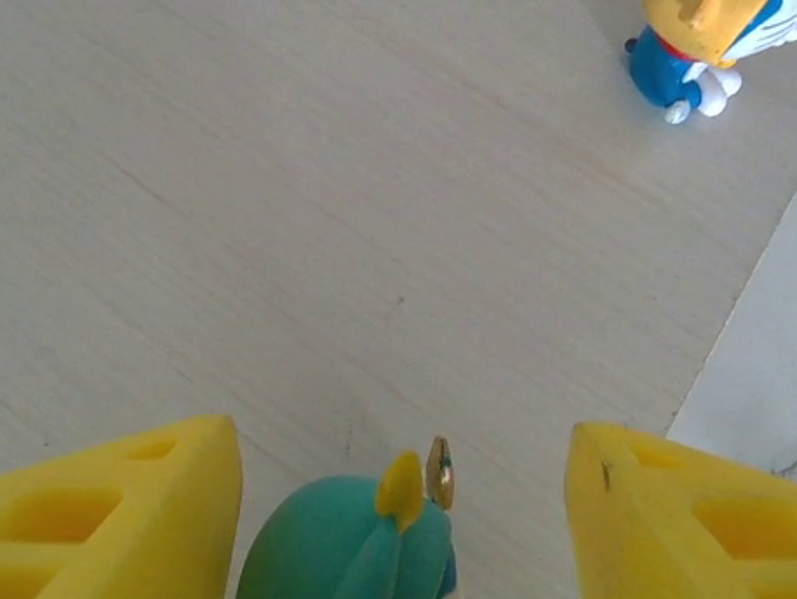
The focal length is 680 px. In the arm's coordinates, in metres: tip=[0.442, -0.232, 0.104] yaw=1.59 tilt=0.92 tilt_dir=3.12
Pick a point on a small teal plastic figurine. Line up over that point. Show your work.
Small teal plastic figurine: pixel (350, 582)
Where the gripper would land: (406, 456)
Gap right in the image ≈ -0.007 m
Gap up in the image ≈ -0.015 m
Image right, in the arm's axes = (cos(yaw), sin(yaw)) = (cos(1.59), sin(1.59)) = (-0.019, 1.000)
Image up, in the arm's axes = (-sin(yaw), cos(yaw)) = (-1.000, -0.019)
Move = gap right × image right + gap up × image up = -0.007 × (-0.019, 1.000) + (-0.015) × (-1.000, -0.019) = (0.015, -0.007) m
New position = tip + move = (0.442, -0.232) + (0.015, -0.007) = (0.457, -0.239) m
Distance to move = √(0.015² + (-0.007)²) = 0.017 m
Lined up before the move (within 0.02 m)? 0.017 < 0.02, so yes
